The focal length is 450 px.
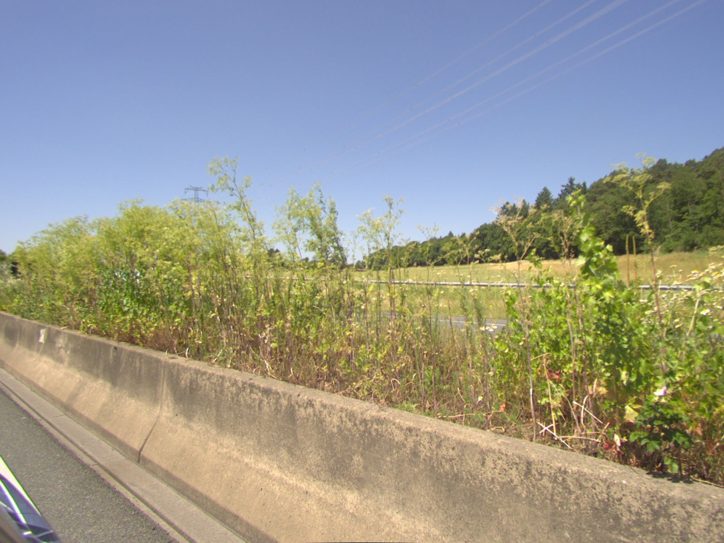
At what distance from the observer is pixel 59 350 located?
5.96 meters

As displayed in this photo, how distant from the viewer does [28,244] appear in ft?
27.8

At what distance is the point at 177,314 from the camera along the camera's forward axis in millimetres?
4242

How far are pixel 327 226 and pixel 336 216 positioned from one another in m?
0.23

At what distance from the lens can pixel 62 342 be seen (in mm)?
5921

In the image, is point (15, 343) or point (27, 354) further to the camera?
point (15, 343)

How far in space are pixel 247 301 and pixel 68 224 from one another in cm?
618

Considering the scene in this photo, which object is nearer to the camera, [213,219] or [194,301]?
[213,219]

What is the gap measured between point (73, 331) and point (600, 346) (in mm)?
11015

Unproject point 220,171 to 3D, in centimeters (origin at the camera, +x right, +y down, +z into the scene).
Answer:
(-121, -83, 388)

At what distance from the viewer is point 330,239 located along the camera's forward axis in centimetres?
407

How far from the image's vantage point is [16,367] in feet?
23.3

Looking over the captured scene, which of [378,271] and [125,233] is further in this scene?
[125,233]

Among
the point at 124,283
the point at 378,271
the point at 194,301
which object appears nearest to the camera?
the point at 378,271

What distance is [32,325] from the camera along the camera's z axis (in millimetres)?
7165

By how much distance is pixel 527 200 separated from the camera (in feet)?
6.58

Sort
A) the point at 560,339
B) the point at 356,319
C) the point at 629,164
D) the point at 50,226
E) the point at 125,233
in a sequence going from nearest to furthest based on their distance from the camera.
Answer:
the point at 629,164 < the point at 356,319 < the point at 125,233 < the point at 50,226 < the point at 560,339

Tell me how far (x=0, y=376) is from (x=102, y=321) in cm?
372

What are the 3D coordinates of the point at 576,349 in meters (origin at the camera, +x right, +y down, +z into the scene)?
(5.10, 1.79, 10.68)

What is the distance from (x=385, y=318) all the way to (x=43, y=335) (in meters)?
5.50

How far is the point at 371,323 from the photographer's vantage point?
14.9ft

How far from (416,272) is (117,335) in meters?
3.84

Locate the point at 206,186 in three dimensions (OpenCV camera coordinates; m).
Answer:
(-1.31, -0.70, 3.80)
